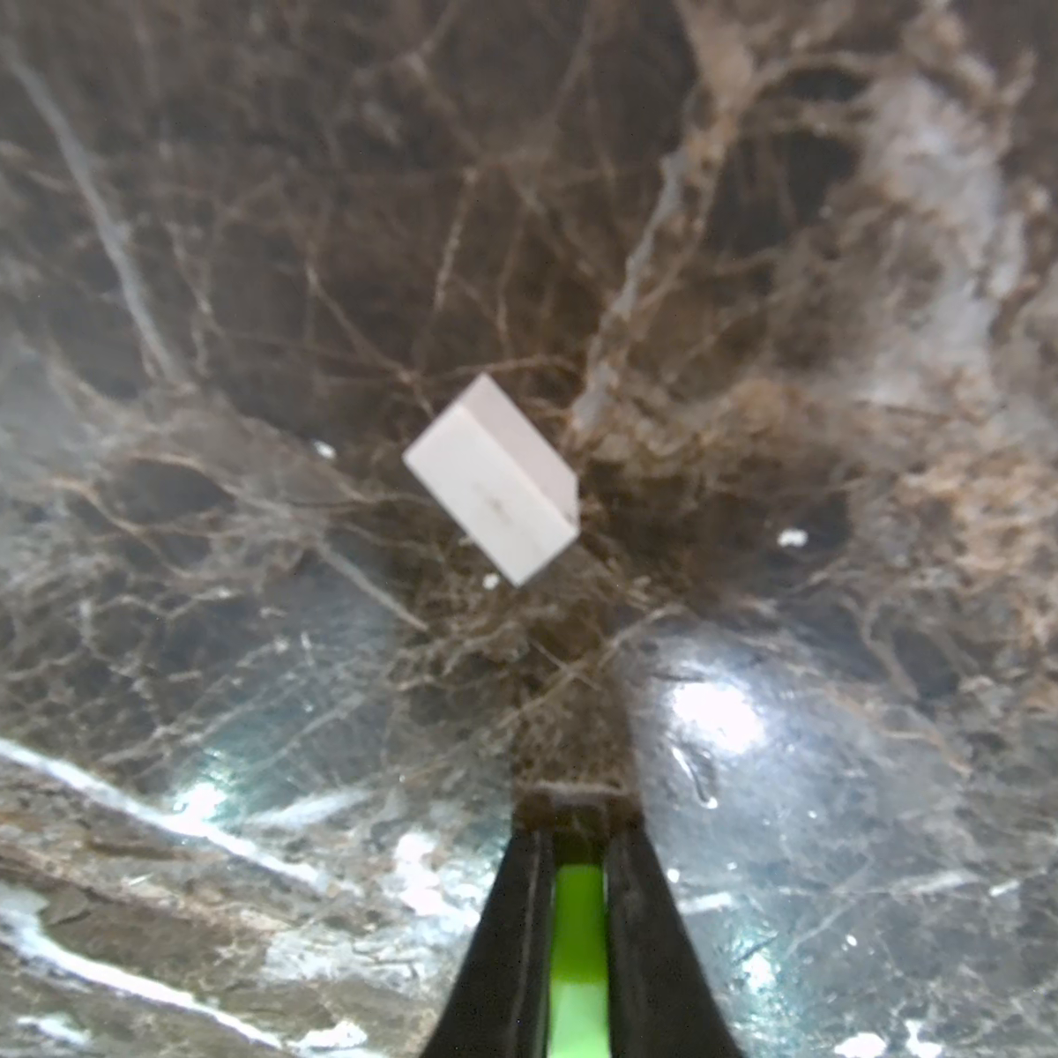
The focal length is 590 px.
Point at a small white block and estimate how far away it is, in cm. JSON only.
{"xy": [486, 465], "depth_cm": 5.4}
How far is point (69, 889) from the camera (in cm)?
9.9
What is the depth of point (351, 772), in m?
0.09
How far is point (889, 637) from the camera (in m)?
0.08
